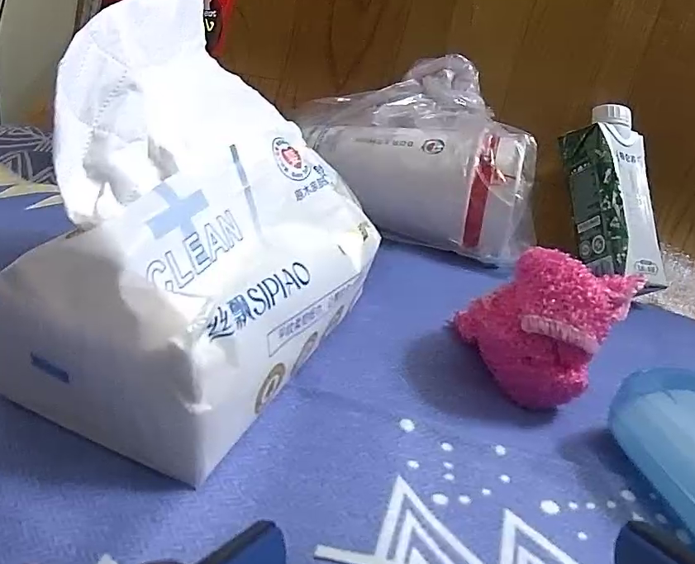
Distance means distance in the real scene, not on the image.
Question: How far apart, point to point, are point (379, 194) and point (428, 244)? Roughly is fine.
Answer: 4 centimeters.

Question: Find the distance between point (589, 171) and the camera. Roughly is fine.
Answer: 38 centimeters.

Question: Estimate the real-world distance between point (387, 30) and point (412, 542). Roughly is fine.
Answer: 39 centimeters.

Question: Determine whether point (412, 542) is positioned at a distance of less than 7.6 centimeters from the camera. Reply YES or NO.
Answer: NO.

Question: Is point (379, 194) less than 80 centimeters away from where the picture was taken? Reply YES or NO.
Answer: YES.

Question: Tell me: point (599, 366) or point (428, 244), which is nearer the camera?
Answer: Point (599, 366).

Question: Point (387, 30) vs point (366, 227): is the first one nearer the camera? Reply YES or NO.
Answer: NO.

Question: Could you tell me how far apart point (589, 171) and point (599, 366) really are? Roughly is fine.
Answer: 16 centimeters.

